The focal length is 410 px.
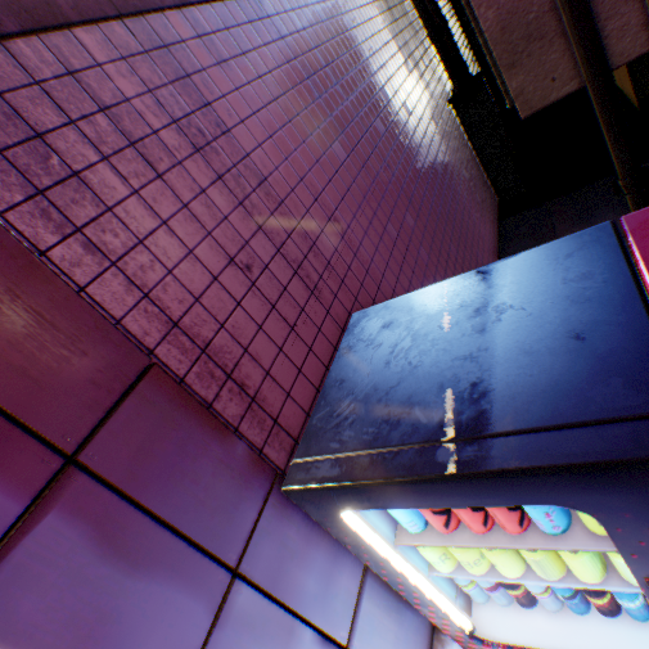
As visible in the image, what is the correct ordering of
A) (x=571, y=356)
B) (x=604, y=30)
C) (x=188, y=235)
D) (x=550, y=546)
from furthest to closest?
1. (x=604, y=30)
2. (x=188, y=235)
3. (x=550, y=546)
4. (x=571, y=356)

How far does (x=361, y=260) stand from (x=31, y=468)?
1.99 m

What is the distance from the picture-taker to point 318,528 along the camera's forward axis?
5.11ft

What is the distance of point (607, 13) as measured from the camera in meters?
3.40

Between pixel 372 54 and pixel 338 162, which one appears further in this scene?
pixel 372 54

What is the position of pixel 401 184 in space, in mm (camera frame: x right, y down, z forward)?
(674, -1224, 3486)

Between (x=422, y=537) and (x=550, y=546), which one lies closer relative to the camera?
(x=550, y=546)

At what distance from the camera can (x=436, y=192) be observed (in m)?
4.18

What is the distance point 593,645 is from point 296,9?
12.9ft

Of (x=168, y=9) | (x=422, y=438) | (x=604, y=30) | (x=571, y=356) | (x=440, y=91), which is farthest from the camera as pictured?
(x=440, y=91)

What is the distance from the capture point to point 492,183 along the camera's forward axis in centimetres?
603

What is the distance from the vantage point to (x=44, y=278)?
1.08 m

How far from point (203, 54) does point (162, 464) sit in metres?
1.88

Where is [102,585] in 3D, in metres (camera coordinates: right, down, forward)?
(-0.51, 0.60, 1.01)

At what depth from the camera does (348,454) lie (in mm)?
1290

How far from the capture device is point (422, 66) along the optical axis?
5.27 metres

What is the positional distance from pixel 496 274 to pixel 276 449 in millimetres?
1079

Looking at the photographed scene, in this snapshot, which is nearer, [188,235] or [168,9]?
[188,235]

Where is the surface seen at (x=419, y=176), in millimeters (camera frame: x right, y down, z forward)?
(933, -1451, 3908)

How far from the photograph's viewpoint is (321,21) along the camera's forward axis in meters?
3.16

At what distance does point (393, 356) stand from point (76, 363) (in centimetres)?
99

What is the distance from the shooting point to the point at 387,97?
385cm

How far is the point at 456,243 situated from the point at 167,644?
396cm
